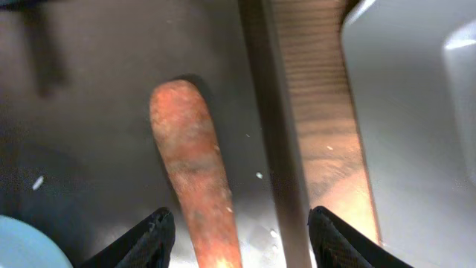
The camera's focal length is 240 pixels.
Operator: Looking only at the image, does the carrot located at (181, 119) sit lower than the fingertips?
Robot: No
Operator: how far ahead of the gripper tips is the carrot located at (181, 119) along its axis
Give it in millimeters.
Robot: 27 mm
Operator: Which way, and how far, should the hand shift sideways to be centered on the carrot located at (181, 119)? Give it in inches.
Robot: Left by 1.0 in
